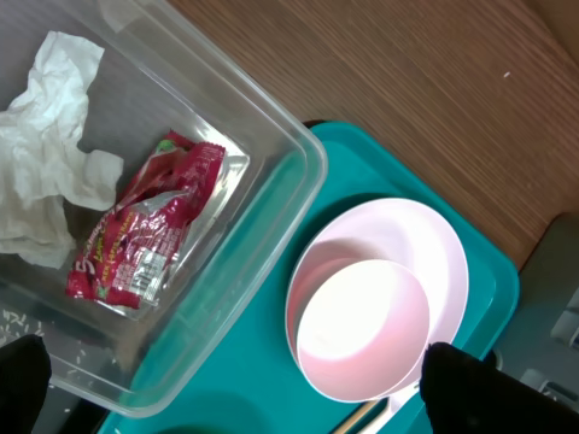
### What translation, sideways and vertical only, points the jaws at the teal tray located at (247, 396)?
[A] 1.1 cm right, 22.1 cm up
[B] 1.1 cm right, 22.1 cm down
B

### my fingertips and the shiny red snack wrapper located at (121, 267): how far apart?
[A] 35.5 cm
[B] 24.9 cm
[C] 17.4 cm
C

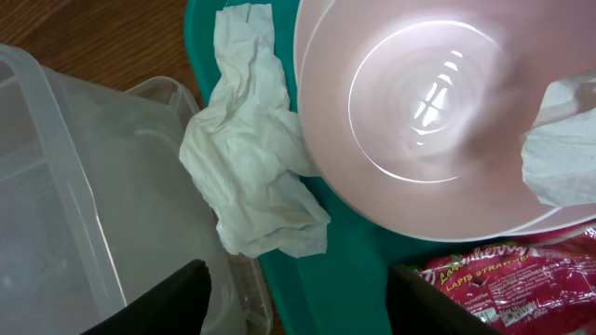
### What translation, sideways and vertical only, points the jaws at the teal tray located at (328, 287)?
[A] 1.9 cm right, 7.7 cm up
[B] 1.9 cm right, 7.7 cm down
B

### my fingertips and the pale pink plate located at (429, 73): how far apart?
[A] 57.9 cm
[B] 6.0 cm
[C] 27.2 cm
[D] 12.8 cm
D

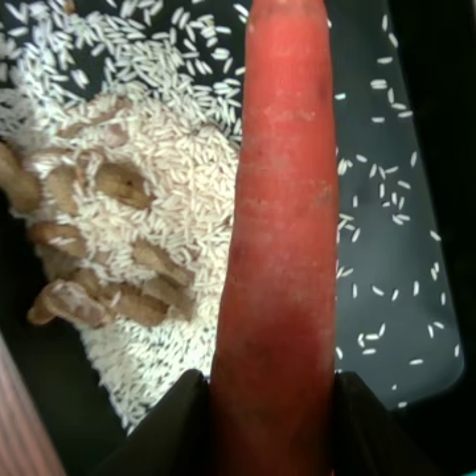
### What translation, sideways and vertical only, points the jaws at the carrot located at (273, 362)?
0.2 cm right, 1.6 cm up

